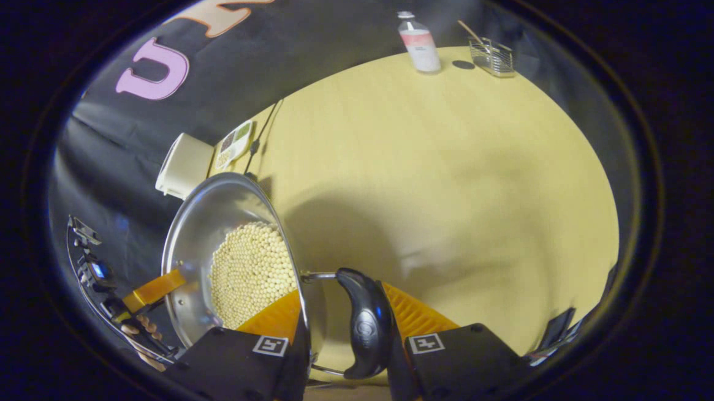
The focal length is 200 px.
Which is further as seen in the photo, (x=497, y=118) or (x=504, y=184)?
(x=497, y=118)

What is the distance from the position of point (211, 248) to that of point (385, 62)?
606 mm

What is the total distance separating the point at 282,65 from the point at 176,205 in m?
0.699

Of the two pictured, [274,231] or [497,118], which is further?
[497,118]

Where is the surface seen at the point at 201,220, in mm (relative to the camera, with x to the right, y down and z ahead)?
(-208, 29, 203)

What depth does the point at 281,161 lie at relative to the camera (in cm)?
39.3

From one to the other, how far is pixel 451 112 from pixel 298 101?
0.393m

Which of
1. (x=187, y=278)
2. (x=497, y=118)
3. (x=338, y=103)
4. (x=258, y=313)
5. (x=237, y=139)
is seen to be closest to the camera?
(x=258, y=313)

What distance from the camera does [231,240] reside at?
0.705 feet

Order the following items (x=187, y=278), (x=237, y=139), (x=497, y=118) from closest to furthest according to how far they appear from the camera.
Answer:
(x=187, y=278), (x=497, y=118), (x=237, y=139)

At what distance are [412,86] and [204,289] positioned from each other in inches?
22.23

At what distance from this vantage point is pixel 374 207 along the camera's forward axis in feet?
0.900

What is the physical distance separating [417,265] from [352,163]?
0.203 metres

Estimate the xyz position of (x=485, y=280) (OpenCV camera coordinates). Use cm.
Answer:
(16.0, 10.8, 18.6)

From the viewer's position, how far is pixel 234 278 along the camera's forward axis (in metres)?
0.198

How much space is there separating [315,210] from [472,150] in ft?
0.881

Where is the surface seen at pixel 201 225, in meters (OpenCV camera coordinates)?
(-0.213, 0.037, 0.206)

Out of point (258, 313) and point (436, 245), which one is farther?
point (436, 245)

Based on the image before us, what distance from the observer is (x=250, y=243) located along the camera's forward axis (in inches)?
8.02

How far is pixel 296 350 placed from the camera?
58 mm

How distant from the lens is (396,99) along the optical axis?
333mm

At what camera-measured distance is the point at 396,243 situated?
24.7 centimetres

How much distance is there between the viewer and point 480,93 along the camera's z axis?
0.266 metres
